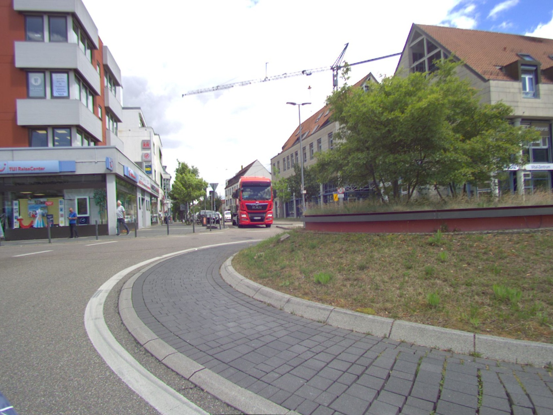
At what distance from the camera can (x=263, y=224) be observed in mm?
25256

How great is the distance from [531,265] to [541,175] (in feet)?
105

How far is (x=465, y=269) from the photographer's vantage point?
496cm

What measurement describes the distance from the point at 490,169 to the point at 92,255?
11.1 m

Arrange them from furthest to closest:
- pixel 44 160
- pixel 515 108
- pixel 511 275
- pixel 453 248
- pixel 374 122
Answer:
pixel 44 160 → pixel 515 108 → pixel 374 122 → pixel 453 248 → pixel 511 275

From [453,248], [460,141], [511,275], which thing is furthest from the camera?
[460,141]

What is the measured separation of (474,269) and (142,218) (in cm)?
3015

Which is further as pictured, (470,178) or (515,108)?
(515,108)

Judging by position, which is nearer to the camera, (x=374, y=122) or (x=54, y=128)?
(x=374, y=122)

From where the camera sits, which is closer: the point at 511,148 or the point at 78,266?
the point at 511,148

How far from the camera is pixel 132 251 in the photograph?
11.7 meters

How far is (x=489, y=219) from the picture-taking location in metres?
6.48

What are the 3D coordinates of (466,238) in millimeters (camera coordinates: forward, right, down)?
(6054, 3184, 504)

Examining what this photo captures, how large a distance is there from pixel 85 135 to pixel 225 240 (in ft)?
51.5

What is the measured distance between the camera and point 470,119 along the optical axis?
353 inches

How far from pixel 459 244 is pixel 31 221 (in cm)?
2158

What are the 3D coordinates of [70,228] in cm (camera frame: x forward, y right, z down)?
(1802, -1122, 110)

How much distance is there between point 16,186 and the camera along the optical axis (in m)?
18.2

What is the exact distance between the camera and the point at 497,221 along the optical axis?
6.46 m

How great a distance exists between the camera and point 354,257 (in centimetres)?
604

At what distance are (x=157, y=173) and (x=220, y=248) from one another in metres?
36.0

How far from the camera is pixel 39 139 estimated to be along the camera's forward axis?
24.4 meters

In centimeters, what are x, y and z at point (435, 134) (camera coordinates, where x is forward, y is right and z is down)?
(683, 302, -136)
